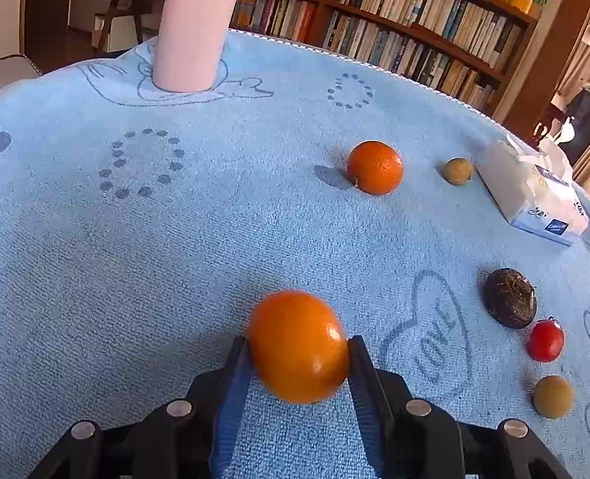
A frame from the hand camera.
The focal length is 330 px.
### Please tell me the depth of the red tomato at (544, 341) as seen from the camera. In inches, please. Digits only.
6.1

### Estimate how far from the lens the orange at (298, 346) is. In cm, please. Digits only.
10.2

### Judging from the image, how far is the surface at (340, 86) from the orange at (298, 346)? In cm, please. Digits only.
31.5

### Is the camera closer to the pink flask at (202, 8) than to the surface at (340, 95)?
yes

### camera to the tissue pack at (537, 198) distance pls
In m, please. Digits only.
0.237

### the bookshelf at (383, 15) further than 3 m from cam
no

